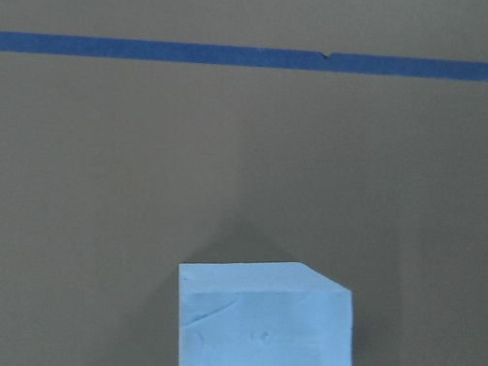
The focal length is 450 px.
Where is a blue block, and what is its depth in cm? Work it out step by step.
Location: (260, 321)
Endpoints: (179, 322), (351, 322)
Size in the image = 351 − 179 = 172 px
Physical size ≈ 6.0 cm
Distance = focal length × physical size / size in the image = 450 × 6.0 / 172 = 15.7 cm
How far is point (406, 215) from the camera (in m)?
0.223
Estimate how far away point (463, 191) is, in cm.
22.6
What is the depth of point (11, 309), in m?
0.212
